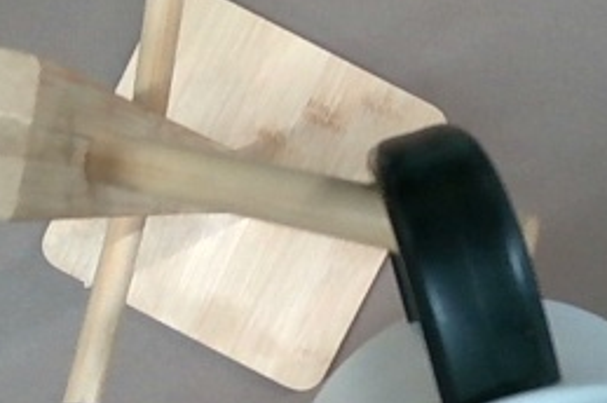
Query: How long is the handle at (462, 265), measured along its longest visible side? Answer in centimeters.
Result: 3.9 cm
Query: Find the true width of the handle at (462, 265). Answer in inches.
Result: 0.7 in
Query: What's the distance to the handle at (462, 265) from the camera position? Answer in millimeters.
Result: 118 mm
